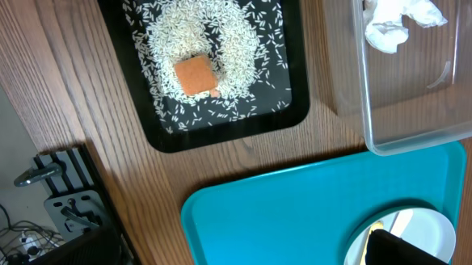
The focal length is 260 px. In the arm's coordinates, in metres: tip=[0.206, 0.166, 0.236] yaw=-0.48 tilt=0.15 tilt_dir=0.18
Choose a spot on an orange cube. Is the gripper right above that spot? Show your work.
Orange cube: pixel (198, 81)
Where the gripper would land: (219, 103)
Gap right in the picture ≈ -0.023 m
Gap up in the picture ≈ 0.029 m
Picture right, in the arm's axes = (cos(yaw), sin(yaw)) = (cos(-0.48), sin(-0.48)) = (0.887, -0.462)
Picture up, in the arm's axes = (-sin(yaw), cos(yaw)) = (0.462, 0.887)
Move = gap right × picture right + gap up × picture up = -0.023 × (0.887, -0.462) + 0.029 × (0.462, 0.887) = (-0.007, 0.036) m
New position = tip + move = (0.206, 0.166) + (-0.007, 0.036) = (0.199, 0.202) m
Distance to move = √((-0.007)² + 0.036²) = 0.037 m
Lined up (within 0.02 m)? 0.037 ≥ 0.02, so no
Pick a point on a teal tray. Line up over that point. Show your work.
Teal tray: pixel (270, 223)
Where the gripper would land: (219, 103)
Gap right in the picture ≈ 0.071 m
Gap up in the picture ≈ -0.183 m
Picture right, in the arm's axes = (cos(yaw), sin(yaw)) = (cos(-0.48), sin(-0.48)) = (0.887, -0.462)
Picture up, in the arm's axes = (-sin(yaw), cos(yaw)) = (0.462, 0.887)
Move = gap right × picture right + gap up × picture up = 0.071 × (0.887, -0.462) + (-0.183) × (0.462, 0.887) = (-0.022, -0.195) m
New position = tip + move = (0.206, 0.166) + (-0.022, -0.195) = (0.184, -0.029) m
Distance to move = √((-0.022)² + (-0.195)²) = 0.196 m
Lined up to begin with (within 0.02 m)? 0.196 ≥ 0.02, so no
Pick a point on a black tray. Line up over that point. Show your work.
Black tray: pixel (270, 121)
Where the gripper would land: (219, 103)
Gap right in the picture ≈ 0.063 m
Gap up in the picture ≈ -0.023 m
Picture right, in the arm's axes = (cos(yaw), sin(yaw)) = (cos(-0.48), sin(-0.48)) = (0.887, -0.462)
Picture up, in the arm's axes = (-sin(yaw), cos(yaw)) = (0.462, 0.887)
Move = gap right × picture right + gap up × picture up = 0.063 × (0.887, -0.462) + (-0.023) × (0.462, 0.887) = (0.045, -0.050) m
New position = tip + move = (0.206, 0.166) + (0.045, -0.050) = (0.251, 0.116) m
Distance to move = √(0.045² + (-0.050)²) = 0.067 m
Lined up to begin with (within 0.02 m)? 0.067 ≥ 0.02, so no
